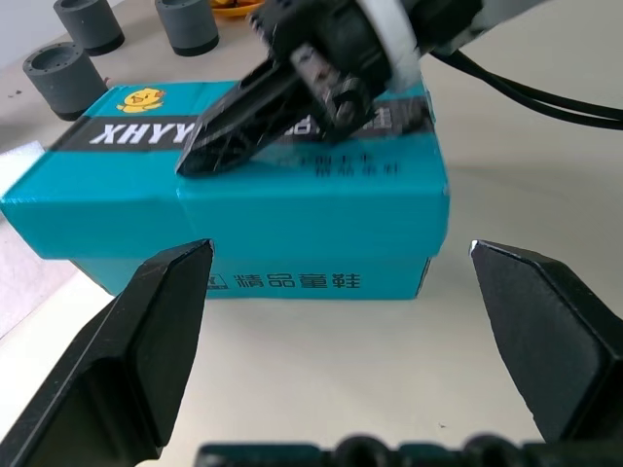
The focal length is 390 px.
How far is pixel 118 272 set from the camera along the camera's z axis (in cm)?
21.6

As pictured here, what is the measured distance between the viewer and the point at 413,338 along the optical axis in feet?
0.712

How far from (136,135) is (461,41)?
0.166 metres

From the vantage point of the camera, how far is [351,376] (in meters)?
0.207

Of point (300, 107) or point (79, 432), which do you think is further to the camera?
point (300, 107)

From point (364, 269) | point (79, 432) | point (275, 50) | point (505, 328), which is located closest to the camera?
point (79, 432)

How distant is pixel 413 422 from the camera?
0.190 metres

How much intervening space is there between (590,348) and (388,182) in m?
0.108

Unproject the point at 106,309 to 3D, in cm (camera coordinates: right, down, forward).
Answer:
(-3.6, 1.3, 6.7)

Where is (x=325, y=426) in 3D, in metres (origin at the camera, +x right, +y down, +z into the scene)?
(0.008, 0.097, 0.192)

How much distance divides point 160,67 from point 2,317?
314 mm

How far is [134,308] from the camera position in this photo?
0.066m

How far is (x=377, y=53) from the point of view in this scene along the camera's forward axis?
14.5 cm

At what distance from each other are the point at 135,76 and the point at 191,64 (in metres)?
0.065

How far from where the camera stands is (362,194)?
6.29 inches

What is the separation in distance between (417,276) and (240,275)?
9.8 centimetres

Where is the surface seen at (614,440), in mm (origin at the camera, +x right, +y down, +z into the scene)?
(48, 33, 60)

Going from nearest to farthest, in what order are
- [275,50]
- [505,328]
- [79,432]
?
[79,432] < [505,328] < [275,50]

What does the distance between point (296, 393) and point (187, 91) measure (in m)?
0.187

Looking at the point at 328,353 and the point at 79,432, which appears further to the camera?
the point at 328,353

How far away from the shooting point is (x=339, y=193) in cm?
16.1

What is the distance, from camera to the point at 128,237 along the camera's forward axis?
0.613ft

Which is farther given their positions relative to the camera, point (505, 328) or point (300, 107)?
point (300, 107)
